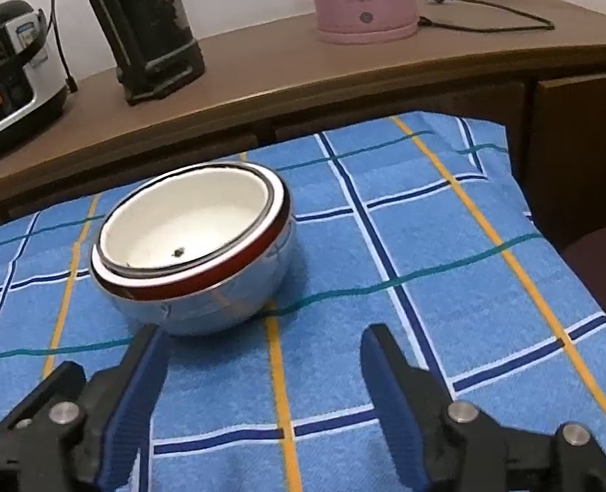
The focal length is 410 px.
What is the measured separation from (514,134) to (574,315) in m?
0.357

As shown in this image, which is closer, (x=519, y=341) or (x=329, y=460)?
(x=329, y=460)

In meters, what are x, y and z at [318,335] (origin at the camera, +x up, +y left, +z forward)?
(-0.051, -0.009, 0.230)

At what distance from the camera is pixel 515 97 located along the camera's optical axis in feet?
1.466

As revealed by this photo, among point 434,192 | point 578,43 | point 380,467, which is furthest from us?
point 578,43

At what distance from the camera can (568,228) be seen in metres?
0.599

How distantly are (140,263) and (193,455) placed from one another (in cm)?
12.8

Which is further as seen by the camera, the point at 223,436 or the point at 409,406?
the point at 223,436

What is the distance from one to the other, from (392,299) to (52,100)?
20.63 inches

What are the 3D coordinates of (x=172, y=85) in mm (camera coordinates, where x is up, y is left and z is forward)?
(195, 157, 454)

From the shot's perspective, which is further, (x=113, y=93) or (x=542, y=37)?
(x=113, y=93)

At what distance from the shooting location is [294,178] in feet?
1.149

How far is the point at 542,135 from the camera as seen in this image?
1.536ft

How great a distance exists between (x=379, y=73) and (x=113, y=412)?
41.0 centimetres

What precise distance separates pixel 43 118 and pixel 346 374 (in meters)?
0.526

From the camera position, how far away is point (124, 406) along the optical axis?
81mm

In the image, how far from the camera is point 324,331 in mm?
231

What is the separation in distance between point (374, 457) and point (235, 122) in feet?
1.124

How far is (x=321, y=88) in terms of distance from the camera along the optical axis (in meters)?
0.402

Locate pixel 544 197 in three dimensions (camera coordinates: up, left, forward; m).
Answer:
(0.068, -0.367, 0.538)

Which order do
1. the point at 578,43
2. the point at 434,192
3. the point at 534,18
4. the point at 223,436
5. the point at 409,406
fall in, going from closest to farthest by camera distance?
1. the point at 409,406
2. the point at 223,436
3. the point at 434,192
4. the point at 578,43
5. the point at 534,18

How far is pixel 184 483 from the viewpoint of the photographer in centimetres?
17.1

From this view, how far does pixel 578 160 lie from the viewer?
0.513 metres
